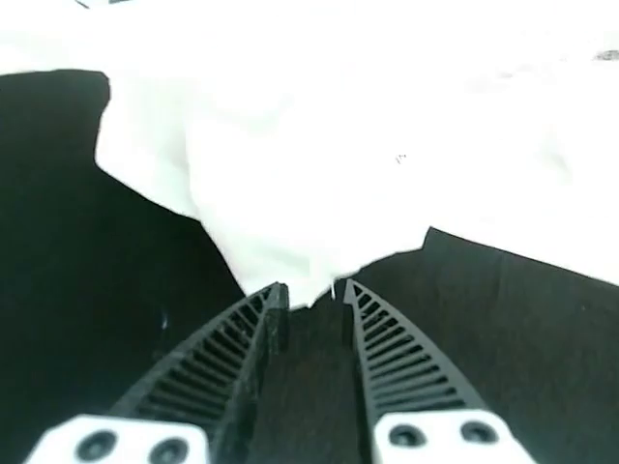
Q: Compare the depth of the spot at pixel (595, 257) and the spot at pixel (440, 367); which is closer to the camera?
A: spot at pixel (440, 367)
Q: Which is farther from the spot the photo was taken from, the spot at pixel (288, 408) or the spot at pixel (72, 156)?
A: spot at pixel (72, 156)
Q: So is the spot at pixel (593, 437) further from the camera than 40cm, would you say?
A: nope
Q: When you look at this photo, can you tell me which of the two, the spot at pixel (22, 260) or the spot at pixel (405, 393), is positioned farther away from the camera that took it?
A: spot at pixel (22, 260)
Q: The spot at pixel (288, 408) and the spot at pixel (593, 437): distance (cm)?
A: 11.3
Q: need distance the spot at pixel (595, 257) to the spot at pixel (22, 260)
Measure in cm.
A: 23.5
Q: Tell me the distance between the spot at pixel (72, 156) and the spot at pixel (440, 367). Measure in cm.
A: 18.3
